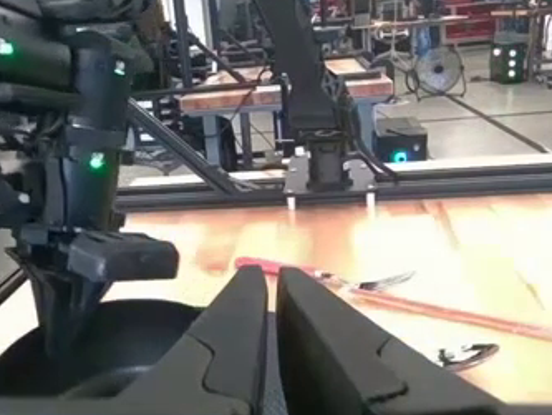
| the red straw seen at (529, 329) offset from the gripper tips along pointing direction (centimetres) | 29 |
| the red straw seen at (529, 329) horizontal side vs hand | right |
